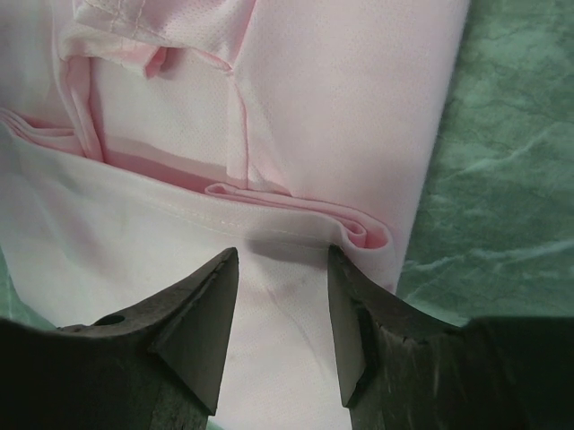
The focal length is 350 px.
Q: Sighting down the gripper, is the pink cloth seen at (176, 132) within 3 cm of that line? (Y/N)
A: N.
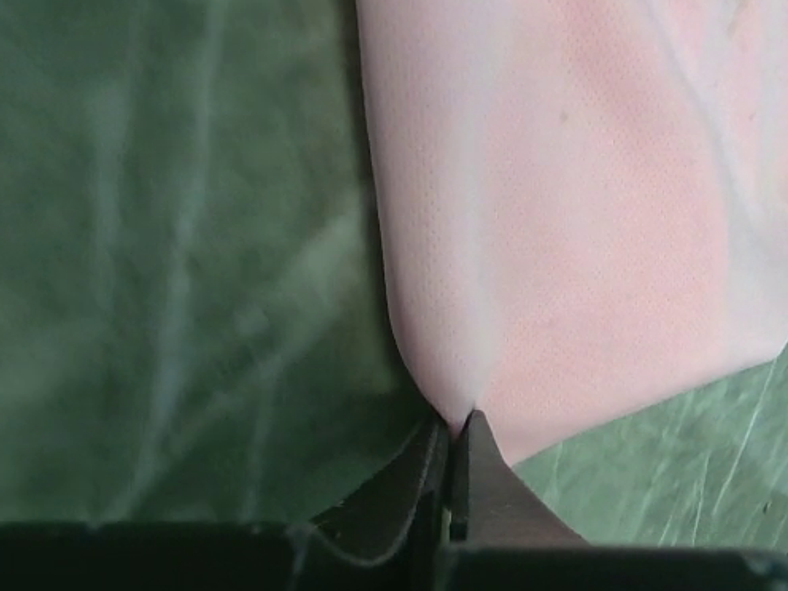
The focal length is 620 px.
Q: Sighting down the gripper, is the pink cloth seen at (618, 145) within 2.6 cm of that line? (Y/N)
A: N.
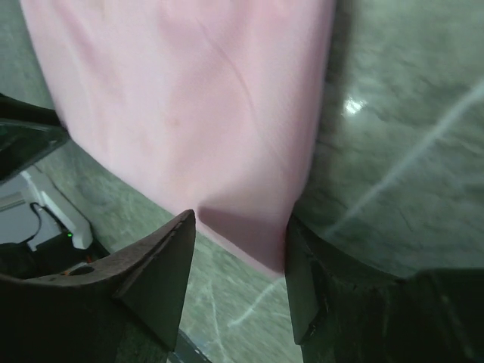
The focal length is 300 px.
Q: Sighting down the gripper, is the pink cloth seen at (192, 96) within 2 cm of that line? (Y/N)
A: N.
